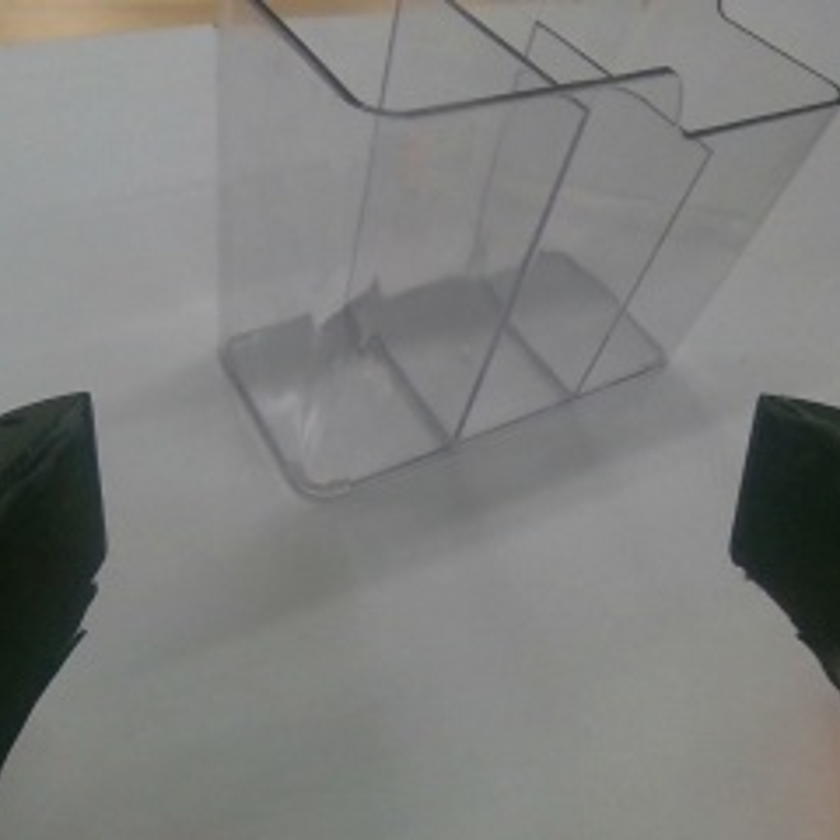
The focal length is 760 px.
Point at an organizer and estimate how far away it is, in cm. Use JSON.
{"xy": [512, 166], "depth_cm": 12.5}
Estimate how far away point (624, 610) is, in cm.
17.7
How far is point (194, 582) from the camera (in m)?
0.168
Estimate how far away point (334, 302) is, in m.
0.136
